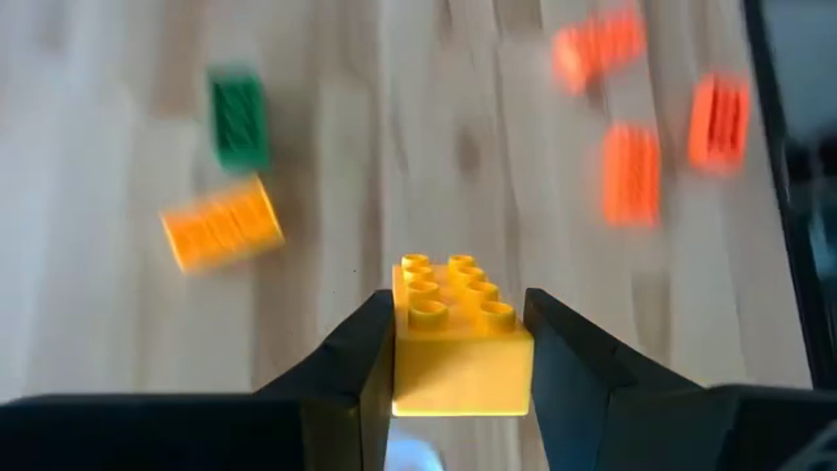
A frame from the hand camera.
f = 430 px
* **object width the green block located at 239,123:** 34 millimetres
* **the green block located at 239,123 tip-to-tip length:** 69 millimetres
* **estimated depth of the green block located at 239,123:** 284 millimetres
